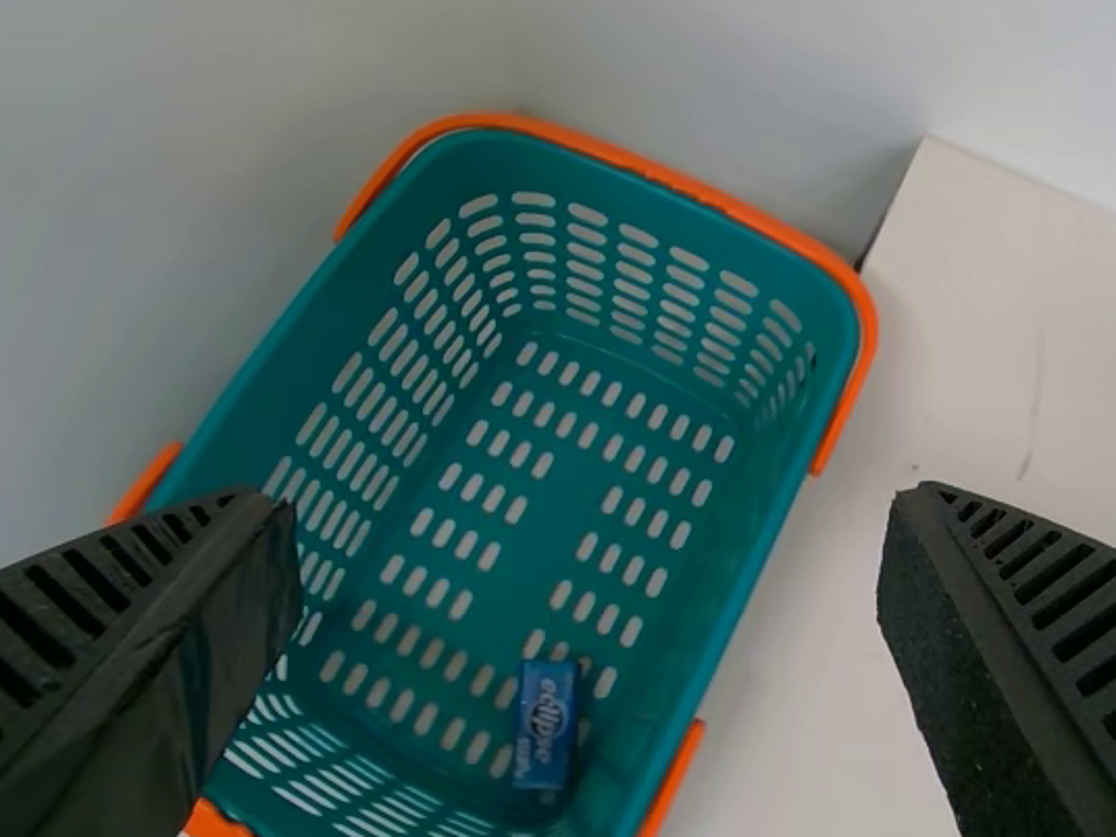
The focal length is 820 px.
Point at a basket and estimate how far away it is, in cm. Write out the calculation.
Pixel: (706, 615)
Edges: (210, 409), (724, 649)
Apparent size = sqrt((724 - 210)**2 + (649 - 409)**2) = 567 px
Physical size ~ 26.2 cm
Depth = focal length * physical size / apparent size = 820 * 26.2 / 567 = 37.9 cm
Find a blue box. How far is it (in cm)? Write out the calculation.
Pixel: (544, 725)
Edges: (542, 792), (546, 661)
Apparent size = sqrt((546 - 542)**2 + (792 - 661)**2) = 131 px
Physical size ~ 7.7 cm
Depth = focal length * physical size / apparent size = 820 * 7.7 / 131 = 48.2 cm
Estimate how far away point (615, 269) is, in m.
0.534
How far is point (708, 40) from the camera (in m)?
0.538
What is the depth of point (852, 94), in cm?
52.4
